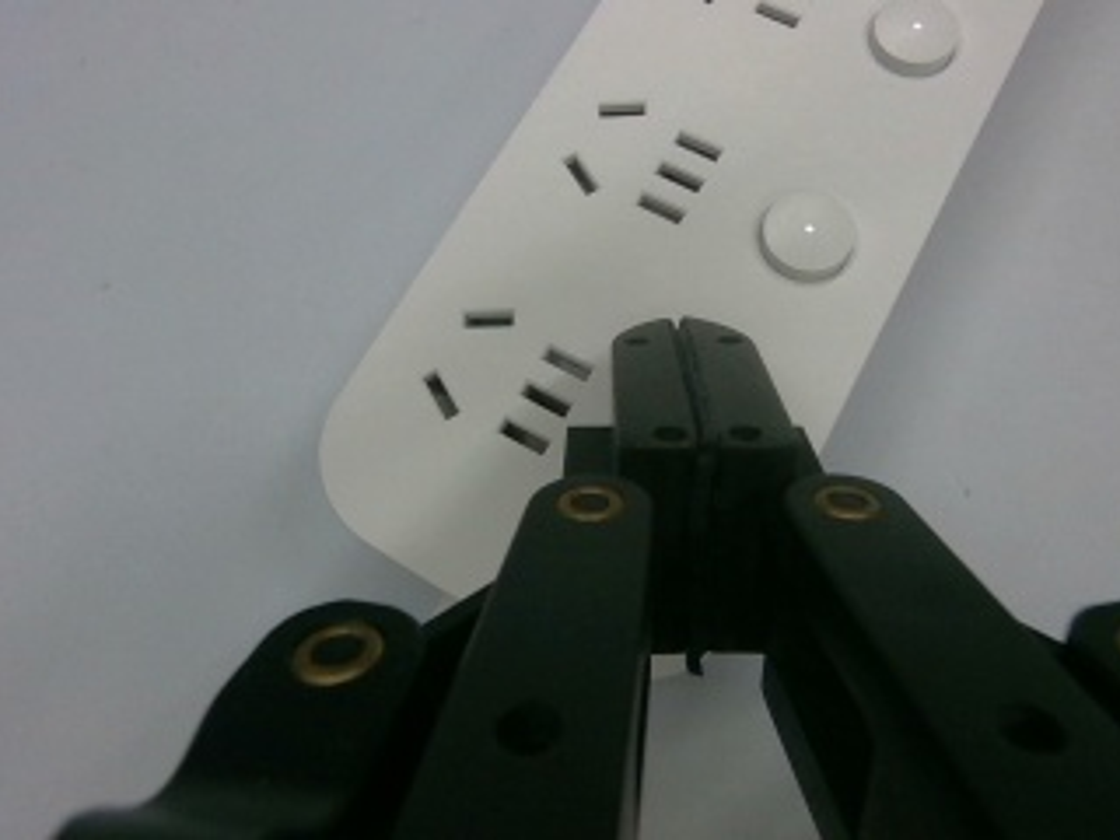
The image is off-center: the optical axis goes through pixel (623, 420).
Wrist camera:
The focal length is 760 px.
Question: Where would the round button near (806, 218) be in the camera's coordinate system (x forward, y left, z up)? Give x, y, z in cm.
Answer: [12.3, -3.0, 3.3]

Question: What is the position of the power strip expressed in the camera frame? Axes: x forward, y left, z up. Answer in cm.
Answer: [12.8, -1.6, 4.0]

